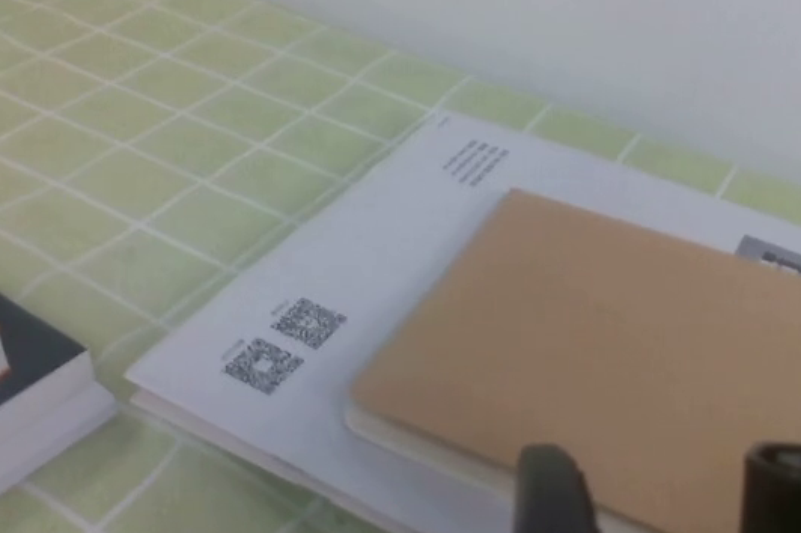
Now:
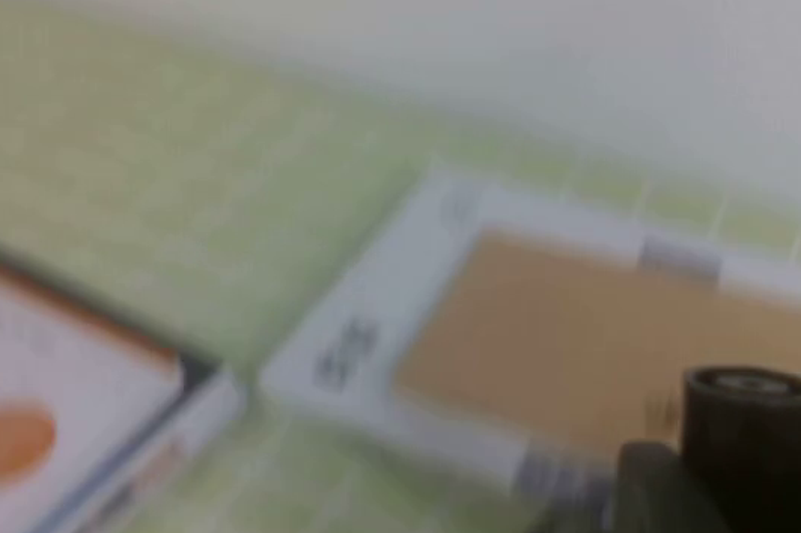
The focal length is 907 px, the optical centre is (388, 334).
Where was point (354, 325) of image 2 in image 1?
[297, 311]
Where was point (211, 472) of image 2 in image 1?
[26, 518]
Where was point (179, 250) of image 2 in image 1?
[62, 202]
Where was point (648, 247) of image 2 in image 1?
[744, 247]
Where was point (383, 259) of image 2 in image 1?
[353, 231]
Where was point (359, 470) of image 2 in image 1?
out of view
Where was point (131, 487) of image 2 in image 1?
out of view
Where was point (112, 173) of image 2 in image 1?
out of view
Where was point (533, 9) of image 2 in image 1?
out of view
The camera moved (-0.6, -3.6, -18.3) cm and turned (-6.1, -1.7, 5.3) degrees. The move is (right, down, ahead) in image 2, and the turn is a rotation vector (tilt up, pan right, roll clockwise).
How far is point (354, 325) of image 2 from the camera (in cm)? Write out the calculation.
Same point in image 1: (297, 311)
Lens distortion: small
Corrected for the turn = (297, 311) rotated by (6.1, 1.7, -5.3) degrees = (317, 221)
Shift in y = 221 − 325 = -104 px
Pixels from centre = 221 − 334 = -113 px
Depth = (focal length × move down − pixels from centre × move ahead) / shift = (907 × (-3.6) − (-113) × (-18.3)) / (-104) = (-3265.2 − 2067.9) / (-104) = -5333.1 / (-104) = 51.3 cm
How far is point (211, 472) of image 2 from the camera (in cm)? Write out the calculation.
Same point in image 1: (26, 518)
Lens distortion: small
Corrected for the turn = (26, 518) rotated by (6.1, 1.7, -5.3) degrees = (76, 448)
Shift in x = 76 − 211 = -135 px
Pixels from centre = 76 − 388 = -312 px
Depth = (focal length × move right − pixels from centre × move ahead) / shift = (907 × (-0.6) − (-312) × (-18.3)) / (-135) = (-544.2 − 5709.6) / (-135) = -6253.8 / (-135) = 46.3 cm
